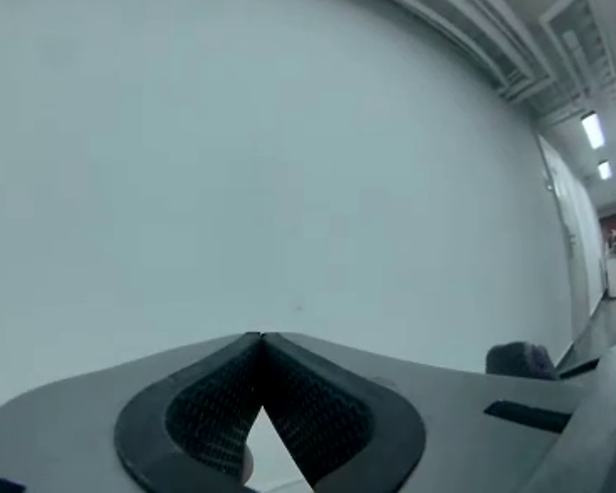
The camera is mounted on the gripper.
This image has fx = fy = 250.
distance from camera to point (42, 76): 0.33 metres
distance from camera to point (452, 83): 1.26 metres
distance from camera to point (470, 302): 0.90 metres
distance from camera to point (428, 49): 1.24 metres
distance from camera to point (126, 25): 0.45 metres
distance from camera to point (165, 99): 0.49 metres
